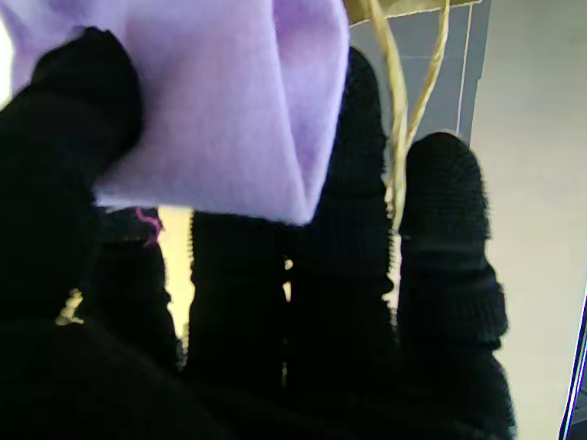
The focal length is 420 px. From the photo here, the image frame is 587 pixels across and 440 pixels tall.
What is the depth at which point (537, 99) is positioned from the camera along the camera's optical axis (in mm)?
575

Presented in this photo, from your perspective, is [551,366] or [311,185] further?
[551,366]

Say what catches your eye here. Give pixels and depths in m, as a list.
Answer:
- folded lavender cloth (209, 77): 0.080 m

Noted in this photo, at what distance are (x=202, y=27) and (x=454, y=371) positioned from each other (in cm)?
9.4

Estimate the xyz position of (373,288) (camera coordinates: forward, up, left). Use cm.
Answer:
(9.7, -1.5, -1.7)

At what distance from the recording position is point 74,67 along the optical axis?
2.93 inches

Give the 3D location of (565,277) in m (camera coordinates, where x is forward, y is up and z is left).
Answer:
(0.642, -0.079, -0.371)

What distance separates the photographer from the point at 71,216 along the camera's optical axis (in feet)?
0.20

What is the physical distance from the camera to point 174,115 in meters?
0.08

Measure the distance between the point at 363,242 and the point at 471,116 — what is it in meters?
0.51

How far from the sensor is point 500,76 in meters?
0.55

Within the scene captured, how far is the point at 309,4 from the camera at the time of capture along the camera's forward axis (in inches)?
3.42

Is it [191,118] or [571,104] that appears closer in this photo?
[191,118]

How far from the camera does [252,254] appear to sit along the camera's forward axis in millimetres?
97

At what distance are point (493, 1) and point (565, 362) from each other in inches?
20.00

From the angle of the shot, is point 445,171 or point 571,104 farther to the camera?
point 571,104

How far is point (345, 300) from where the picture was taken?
96 mm
